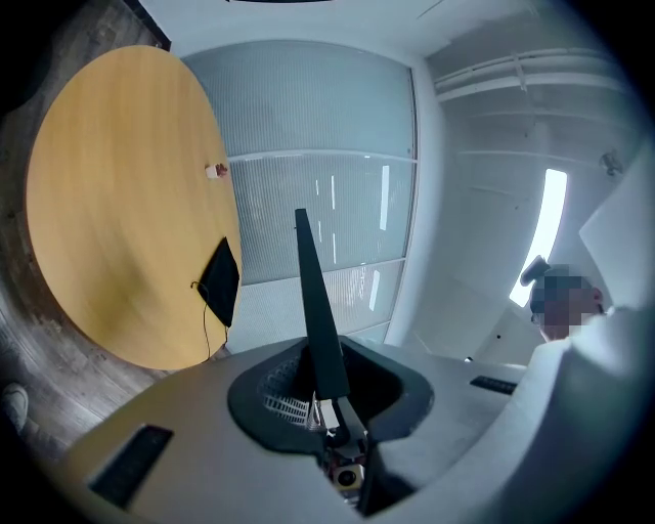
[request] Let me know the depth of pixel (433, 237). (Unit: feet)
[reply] approx. 6.2 ft
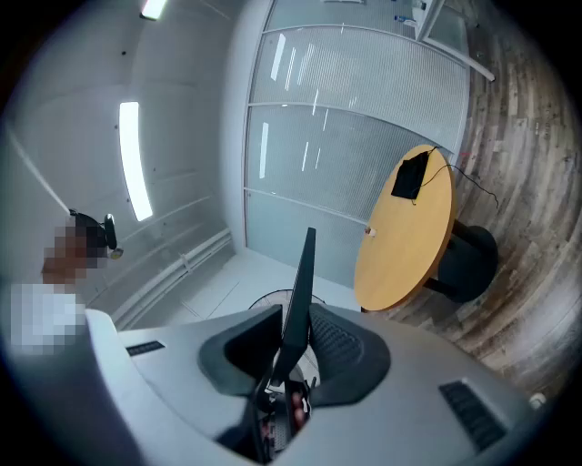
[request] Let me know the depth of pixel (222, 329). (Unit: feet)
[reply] approx. 0.2 ft
